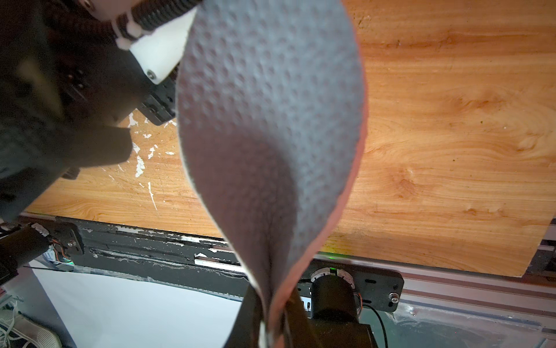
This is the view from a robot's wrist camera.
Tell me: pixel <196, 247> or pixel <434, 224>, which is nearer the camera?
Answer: pixel <434, 224>
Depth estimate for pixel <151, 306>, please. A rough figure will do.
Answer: 44 cm
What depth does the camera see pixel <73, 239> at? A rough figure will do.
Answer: 41 cm
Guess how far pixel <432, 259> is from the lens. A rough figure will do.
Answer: 27 cm
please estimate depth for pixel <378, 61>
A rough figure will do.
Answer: 21 cm
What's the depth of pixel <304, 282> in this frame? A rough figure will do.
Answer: 33 cm
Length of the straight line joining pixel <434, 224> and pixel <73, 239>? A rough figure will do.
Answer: 65 cm
